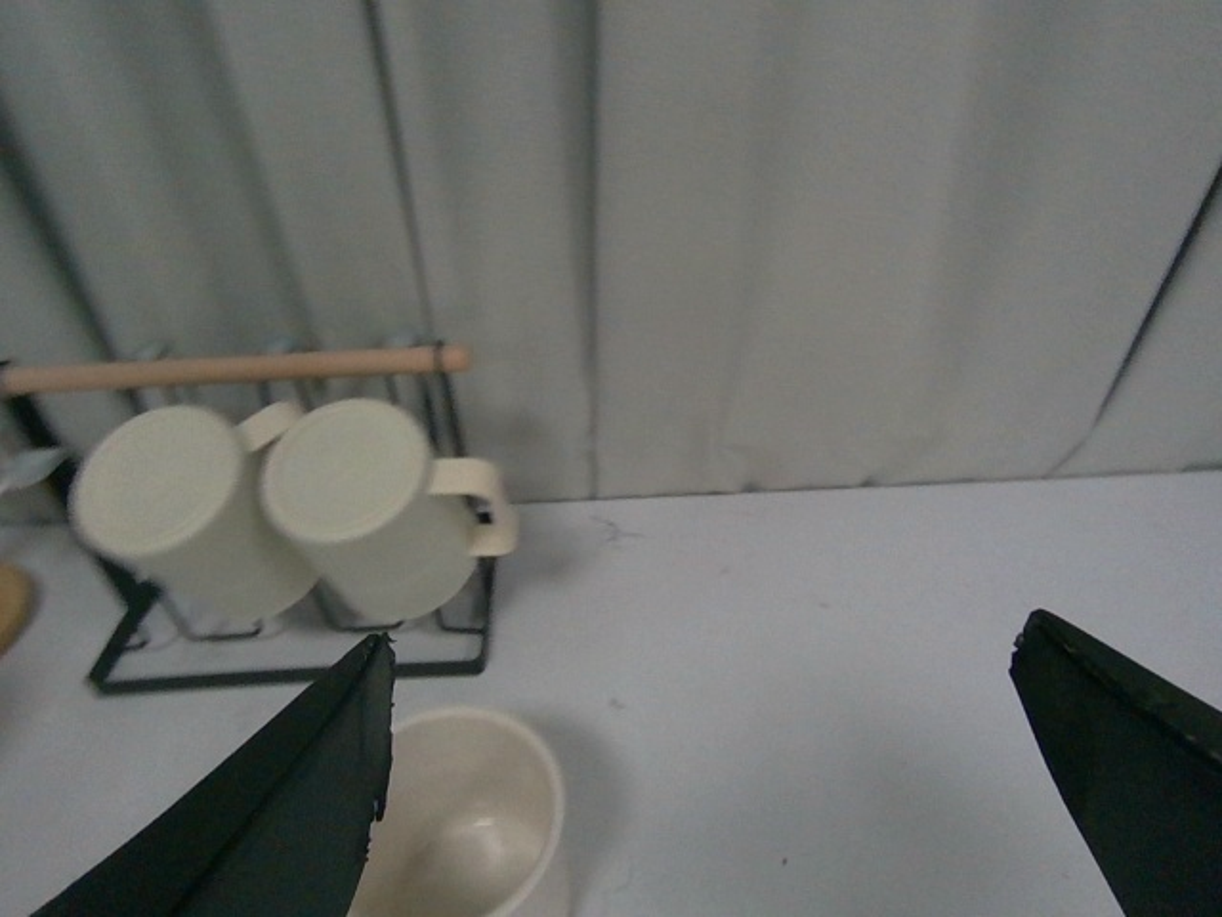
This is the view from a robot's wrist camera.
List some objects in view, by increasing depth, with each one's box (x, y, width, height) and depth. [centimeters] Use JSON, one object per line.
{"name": "white cup", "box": [71, 403, 246, 220], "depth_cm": 33.0}
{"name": "white cup", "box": [260, 399, 257, 224], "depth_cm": 33.1}
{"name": "white curtain", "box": [0, 0, 1222, 499], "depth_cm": 40.4}
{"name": "black wire dish rack", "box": [0, 340, 496, 355], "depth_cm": 45.9}

